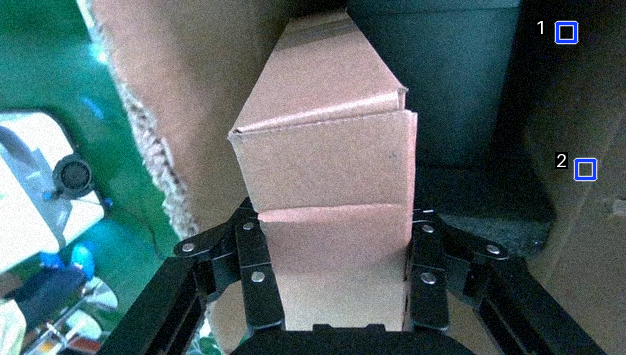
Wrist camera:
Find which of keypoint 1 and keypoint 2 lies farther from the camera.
Keypoint 1.
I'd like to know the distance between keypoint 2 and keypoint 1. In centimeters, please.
15.4 centimeters.
